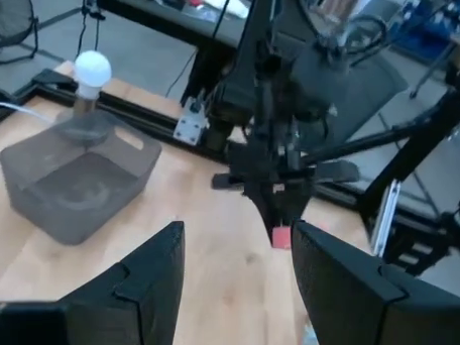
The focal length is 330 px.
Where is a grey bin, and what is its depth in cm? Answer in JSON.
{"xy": [77, 169], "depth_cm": 52.7}
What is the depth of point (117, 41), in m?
2.87
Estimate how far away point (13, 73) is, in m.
2.12
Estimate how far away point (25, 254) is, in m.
0.40
